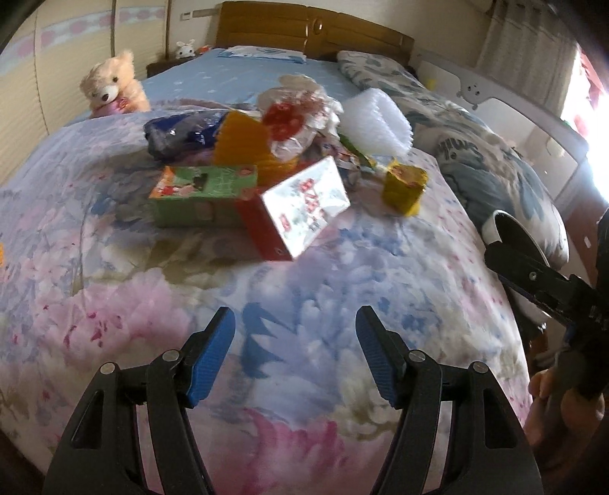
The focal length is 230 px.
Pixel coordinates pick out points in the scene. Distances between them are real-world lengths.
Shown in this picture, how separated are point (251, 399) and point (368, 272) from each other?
12.6 cm

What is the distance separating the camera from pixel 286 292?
157 millimetres

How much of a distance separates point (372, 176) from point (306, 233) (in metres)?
0.164

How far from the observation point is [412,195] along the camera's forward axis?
212 mm

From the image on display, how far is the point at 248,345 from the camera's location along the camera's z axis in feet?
0.427

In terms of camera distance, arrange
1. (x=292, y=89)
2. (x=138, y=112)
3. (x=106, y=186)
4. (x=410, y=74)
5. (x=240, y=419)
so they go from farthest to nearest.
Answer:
(x=410, y=74)
(x=138, y=112)
(x=106, y=186)
(x=292, y=89)
(x=240, y=419)

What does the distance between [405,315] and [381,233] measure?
0.269 ft

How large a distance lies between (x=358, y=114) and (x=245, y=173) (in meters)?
0.120

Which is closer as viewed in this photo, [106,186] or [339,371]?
[339,371]

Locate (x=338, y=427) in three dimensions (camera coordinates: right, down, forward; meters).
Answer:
(0.026, 0.102, 0.105)

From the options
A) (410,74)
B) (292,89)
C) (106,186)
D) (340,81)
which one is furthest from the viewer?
(410,74)

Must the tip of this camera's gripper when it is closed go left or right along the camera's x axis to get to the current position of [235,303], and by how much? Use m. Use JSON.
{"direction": "left", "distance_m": 0.037}

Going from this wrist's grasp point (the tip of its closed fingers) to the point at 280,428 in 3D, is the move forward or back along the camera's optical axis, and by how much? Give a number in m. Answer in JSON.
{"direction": "back", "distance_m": 0.029}

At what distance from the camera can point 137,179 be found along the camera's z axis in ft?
0.678

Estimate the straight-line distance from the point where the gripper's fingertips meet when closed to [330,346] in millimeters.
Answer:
35

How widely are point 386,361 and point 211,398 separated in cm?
9.5

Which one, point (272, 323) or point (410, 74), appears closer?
point (272, 323)

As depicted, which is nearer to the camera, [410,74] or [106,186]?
[106,186]

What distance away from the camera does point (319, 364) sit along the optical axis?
129mm

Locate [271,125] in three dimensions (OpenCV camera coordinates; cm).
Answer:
(-1.7, -9.9, 16.9)

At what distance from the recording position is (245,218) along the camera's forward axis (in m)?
0.149

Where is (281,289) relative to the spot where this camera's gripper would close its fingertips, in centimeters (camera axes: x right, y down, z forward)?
(-0.7, -0.8, 2.7)

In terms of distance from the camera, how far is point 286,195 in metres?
0.148

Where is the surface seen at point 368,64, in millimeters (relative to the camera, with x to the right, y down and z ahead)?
(580, -1435, 1327)

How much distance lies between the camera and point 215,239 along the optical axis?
174 millimetres

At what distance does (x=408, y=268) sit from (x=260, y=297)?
12.9cm

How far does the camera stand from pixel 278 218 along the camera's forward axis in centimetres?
14.3
